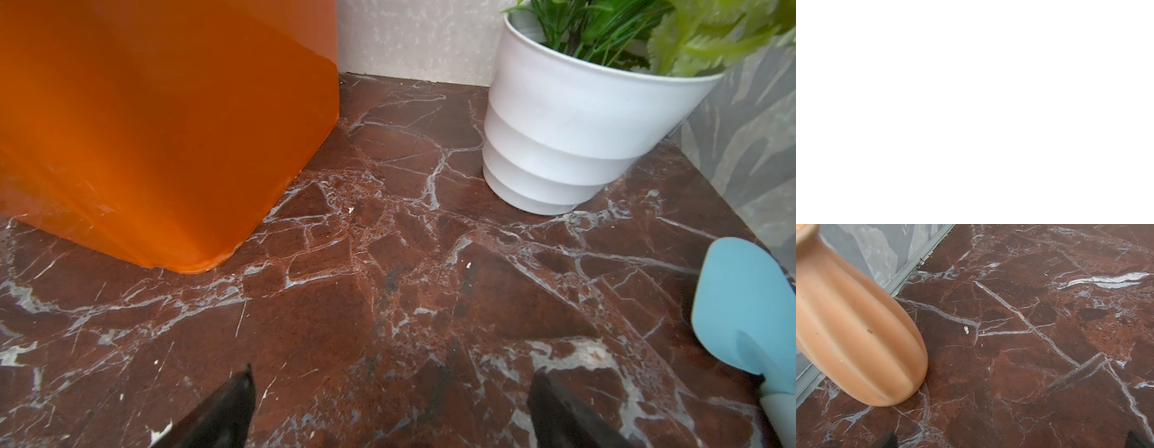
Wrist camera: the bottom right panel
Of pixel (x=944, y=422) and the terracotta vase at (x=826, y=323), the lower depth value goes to the terracotta vase at (x=826, y=323).
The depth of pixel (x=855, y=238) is 30.3cm.
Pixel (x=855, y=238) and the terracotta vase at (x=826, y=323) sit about 22.2cm from each other.
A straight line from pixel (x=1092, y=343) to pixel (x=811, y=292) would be 19.1cm long.
